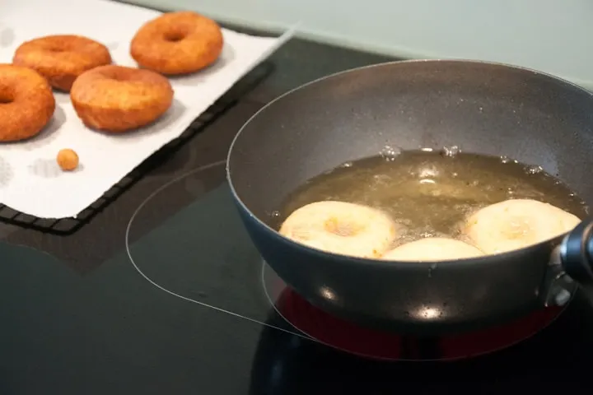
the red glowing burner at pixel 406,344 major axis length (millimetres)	190
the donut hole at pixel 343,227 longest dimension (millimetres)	29
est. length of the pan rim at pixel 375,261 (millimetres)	230
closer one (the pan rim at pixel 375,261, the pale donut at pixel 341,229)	pan rim
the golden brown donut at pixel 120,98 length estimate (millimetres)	96
